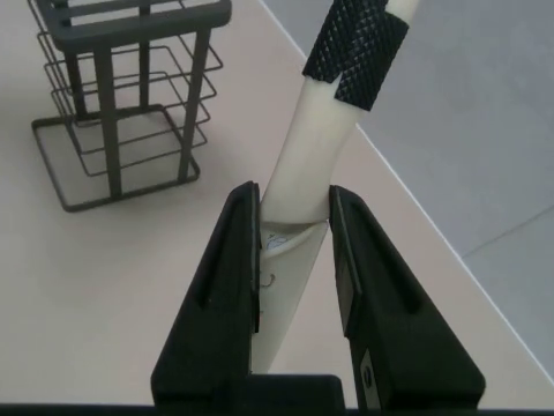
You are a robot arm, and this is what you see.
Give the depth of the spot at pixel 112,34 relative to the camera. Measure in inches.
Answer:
The depth is 9.5in.
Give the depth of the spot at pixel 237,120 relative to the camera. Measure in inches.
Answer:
The depth is 22.3in.
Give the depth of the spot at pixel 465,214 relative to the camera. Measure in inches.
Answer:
The depth is 20.5in.
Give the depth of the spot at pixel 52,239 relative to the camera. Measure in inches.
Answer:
The depth is 14.2in.
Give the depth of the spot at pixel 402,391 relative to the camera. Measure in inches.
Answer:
The depth is 2.6in.
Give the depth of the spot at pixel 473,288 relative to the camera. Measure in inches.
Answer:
The depth is 20.7in.
